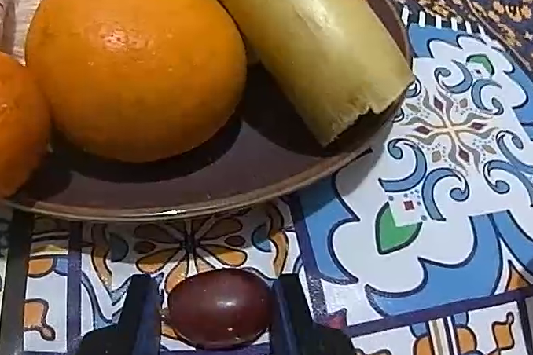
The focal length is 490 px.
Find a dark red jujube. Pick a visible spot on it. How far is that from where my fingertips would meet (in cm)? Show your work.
Where the fingertips would meet: at (217, 294), depth ≈ 13.1 cm
Dark red jujube: at (219, 308), depth ≈ 11.4 cm
Ahead = object depth - fingertip depth = 11.4 - 13.1 = -1.7 cm
Right of the fingertips ≈ 0.0 cm
Down from the fingertips ≈ -0.1 cm
Straight-line distance = sqrt(ahead^2 + right^2 + down^2) = sqrt((-1.7)^2 + 0.0^2 + (-0.1)^2) = 1.7 cm
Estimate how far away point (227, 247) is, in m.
0.137
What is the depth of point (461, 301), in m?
0.127
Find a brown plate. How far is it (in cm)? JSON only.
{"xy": [186, 196], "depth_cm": 12.2}
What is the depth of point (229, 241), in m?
0.138
